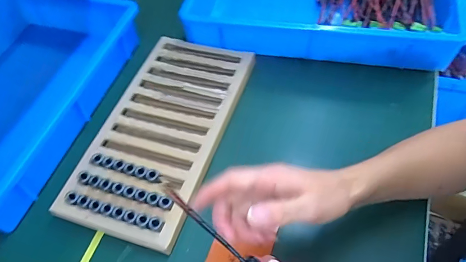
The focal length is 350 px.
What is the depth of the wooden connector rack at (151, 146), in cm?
54.5
